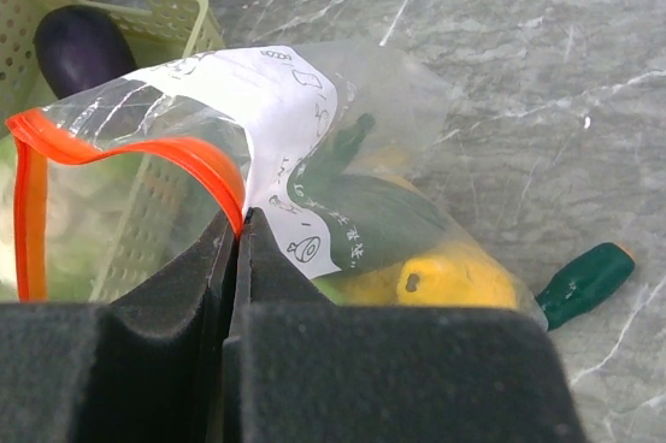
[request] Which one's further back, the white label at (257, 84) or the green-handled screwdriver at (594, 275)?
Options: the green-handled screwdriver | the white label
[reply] the green-handled screwdriver
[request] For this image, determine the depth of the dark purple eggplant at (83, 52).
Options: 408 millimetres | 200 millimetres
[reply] 408 millimetres
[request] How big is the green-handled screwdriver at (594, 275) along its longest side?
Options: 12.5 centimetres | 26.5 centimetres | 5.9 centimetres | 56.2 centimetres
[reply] 5.9 centimetres
